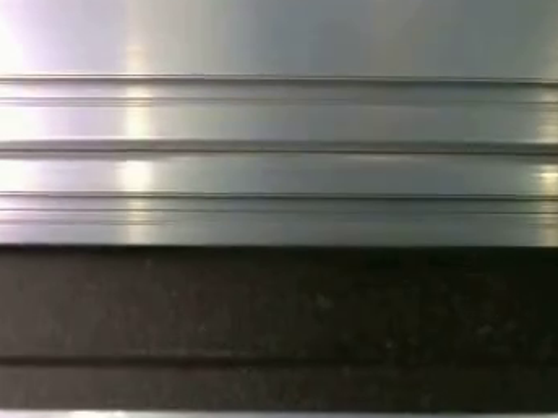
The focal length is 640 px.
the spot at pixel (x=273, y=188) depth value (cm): 21.2
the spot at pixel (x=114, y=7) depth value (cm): 22.1
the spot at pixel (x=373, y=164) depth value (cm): 21.1
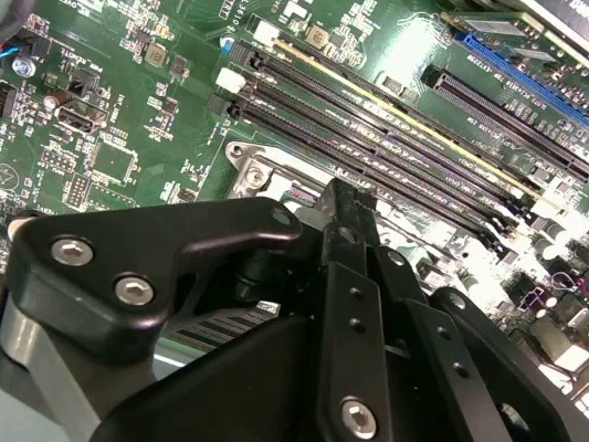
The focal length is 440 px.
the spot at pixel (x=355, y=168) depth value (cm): 19.5
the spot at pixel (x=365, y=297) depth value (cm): 9.2
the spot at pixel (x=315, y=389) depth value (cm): 6.6
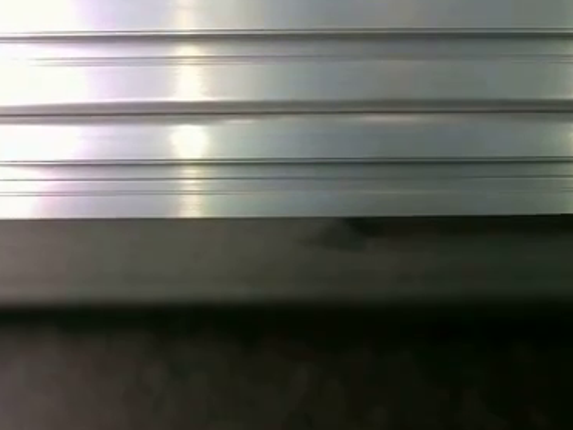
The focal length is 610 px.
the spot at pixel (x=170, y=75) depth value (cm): 19.7
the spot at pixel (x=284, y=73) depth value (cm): 19.4
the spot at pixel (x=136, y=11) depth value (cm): 19.4
